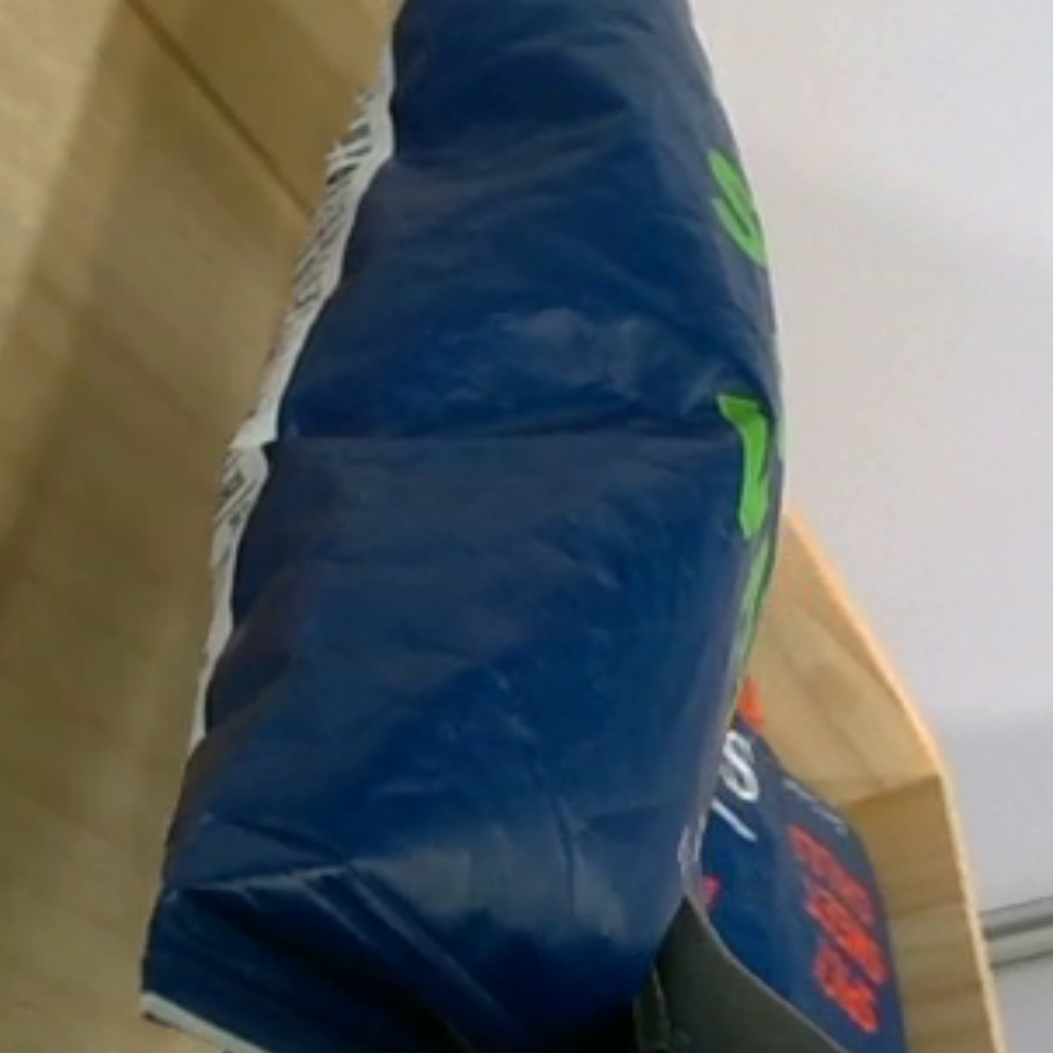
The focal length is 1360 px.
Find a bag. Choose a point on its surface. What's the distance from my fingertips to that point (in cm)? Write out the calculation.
Where the fingertips would meet: at (557, 884), depth ≈ 14.9 cm
Bag: at (495, 523), depth ≈ 9.9 cm
Ahead = object depth - fingertip depth = 9.9 - 14.9 = -5.0 cm
Right of the fingertips ≈ -0.4 cm
Down from the fingertips ≈ -3.3 cm
Distance = √(ahead² + right² + down²) = √((-5.0)² + (-0.4)² + (-3.3)²) = 6.0 cm
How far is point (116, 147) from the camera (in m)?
0.22
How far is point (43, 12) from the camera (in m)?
0.12
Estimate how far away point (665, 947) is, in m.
0.11
